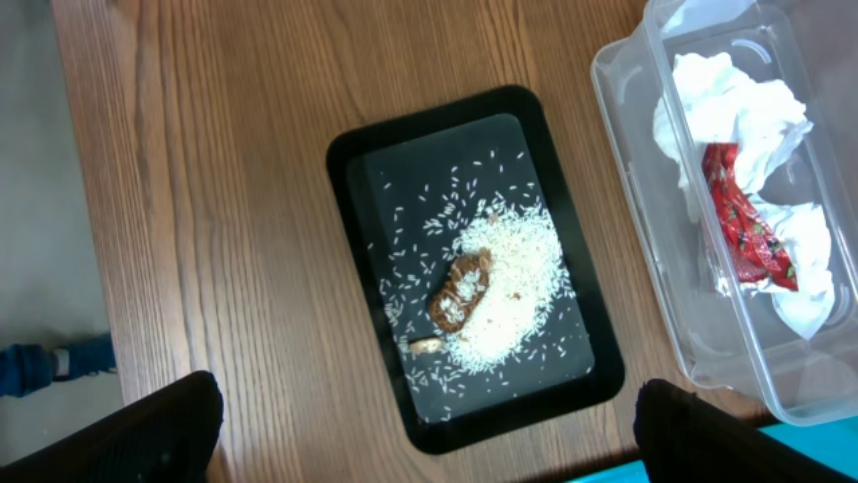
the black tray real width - 199 mm
